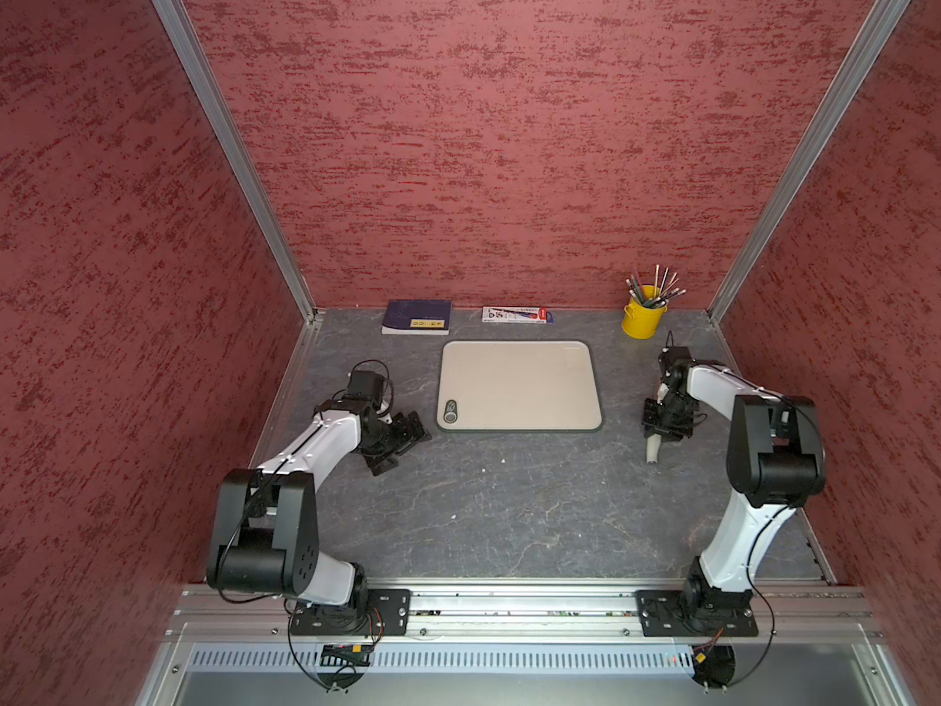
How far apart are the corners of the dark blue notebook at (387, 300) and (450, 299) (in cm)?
18.2
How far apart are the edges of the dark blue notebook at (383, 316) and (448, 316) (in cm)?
18.4
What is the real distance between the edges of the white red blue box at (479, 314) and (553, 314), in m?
0.211
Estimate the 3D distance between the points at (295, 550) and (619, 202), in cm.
93.4
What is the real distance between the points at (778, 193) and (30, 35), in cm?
127.8
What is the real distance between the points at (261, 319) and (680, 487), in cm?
103.1
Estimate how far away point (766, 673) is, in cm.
69.0
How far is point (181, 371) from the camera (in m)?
0.763
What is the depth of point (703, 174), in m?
0.947
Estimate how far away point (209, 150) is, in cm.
83.6
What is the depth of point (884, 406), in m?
0.735
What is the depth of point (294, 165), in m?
0.938
